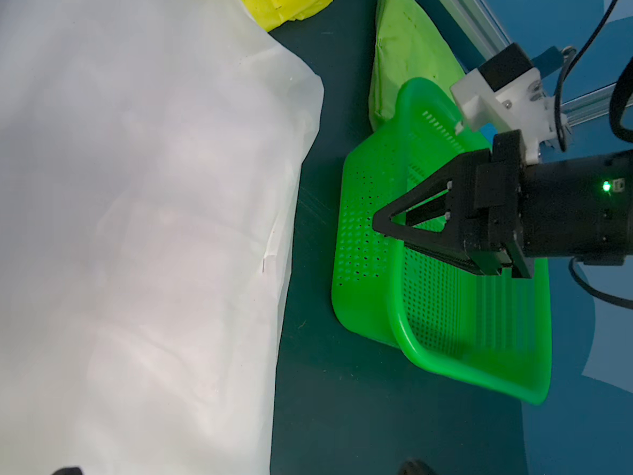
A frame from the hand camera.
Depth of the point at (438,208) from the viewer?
Depth: 29.6 centimeters.
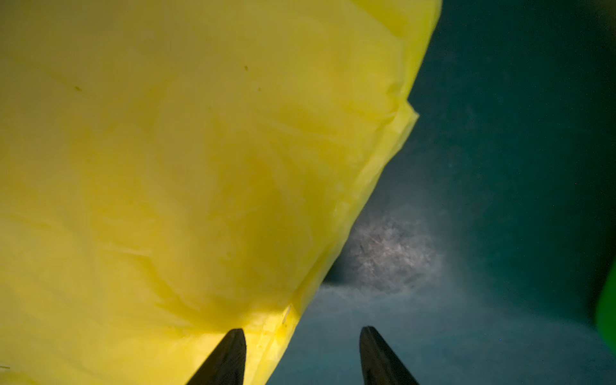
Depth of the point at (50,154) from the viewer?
Depth: 9.4 centimeters.
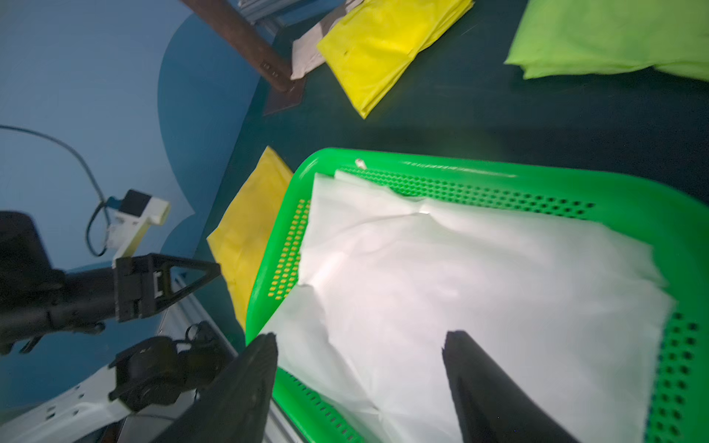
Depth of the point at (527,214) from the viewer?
Depth: 21.1 centimeters.
